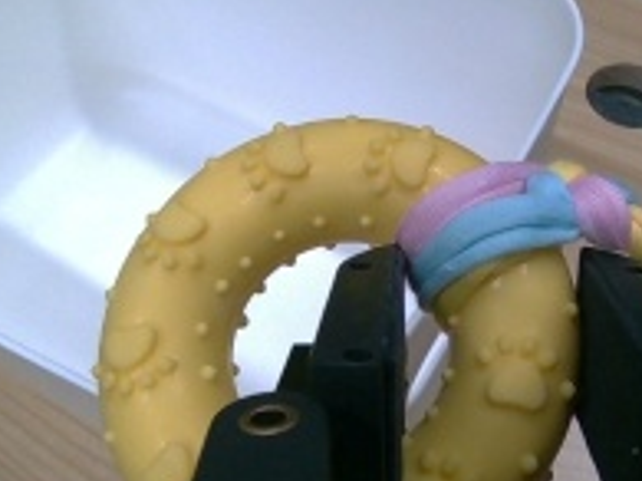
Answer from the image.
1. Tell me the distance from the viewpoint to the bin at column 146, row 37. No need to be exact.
About 39cm from the camera.
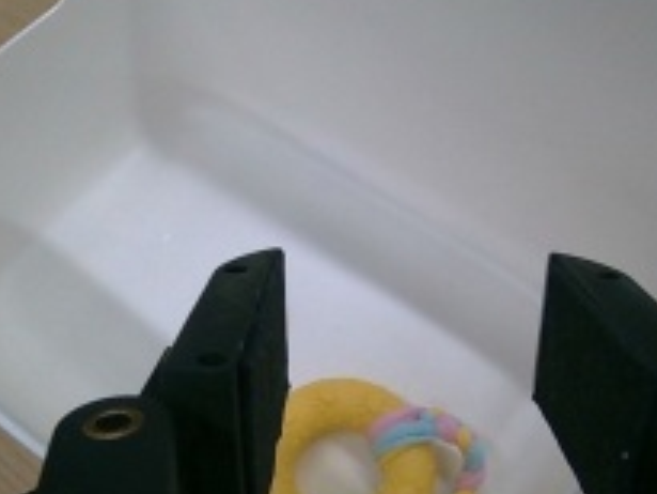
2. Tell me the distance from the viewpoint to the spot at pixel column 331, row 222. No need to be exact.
About 32cm from the camera.
